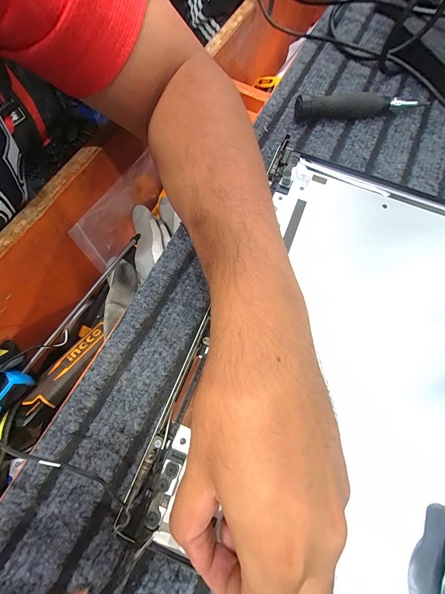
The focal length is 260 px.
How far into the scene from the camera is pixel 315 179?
243mm

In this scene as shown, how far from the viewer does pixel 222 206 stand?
0.476ft

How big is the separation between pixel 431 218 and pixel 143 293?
26.1cm

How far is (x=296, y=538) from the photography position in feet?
0.297

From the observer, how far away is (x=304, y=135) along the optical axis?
0.869ft

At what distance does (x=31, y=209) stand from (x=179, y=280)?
0.482 feet

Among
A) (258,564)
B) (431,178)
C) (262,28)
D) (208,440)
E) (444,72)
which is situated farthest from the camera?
(262,28)

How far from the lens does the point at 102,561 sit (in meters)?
0.147

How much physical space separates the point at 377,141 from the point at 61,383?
15.76 inches

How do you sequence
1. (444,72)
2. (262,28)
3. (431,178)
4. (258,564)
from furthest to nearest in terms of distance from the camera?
(262,28), (444,72), (431,178), (258,564)

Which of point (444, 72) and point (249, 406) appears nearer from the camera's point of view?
point (249, 406)

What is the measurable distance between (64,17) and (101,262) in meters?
0.222

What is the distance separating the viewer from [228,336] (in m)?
0.118

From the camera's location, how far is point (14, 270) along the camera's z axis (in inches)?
8.96

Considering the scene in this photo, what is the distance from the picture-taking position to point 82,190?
25.6cm

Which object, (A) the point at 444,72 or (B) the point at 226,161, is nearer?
(B) the point at 226,161

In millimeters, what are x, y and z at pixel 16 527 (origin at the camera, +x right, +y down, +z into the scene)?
(-119, 133, 150)

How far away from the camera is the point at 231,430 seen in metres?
0.106

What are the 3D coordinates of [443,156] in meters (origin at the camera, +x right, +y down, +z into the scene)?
(0.225, -0.143, 0.265)

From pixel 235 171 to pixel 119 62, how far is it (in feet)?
0.393

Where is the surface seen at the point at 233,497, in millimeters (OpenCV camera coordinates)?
(4, 76, 98)

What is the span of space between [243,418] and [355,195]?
23.0 cm

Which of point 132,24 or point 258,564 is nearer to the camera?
point 258,564
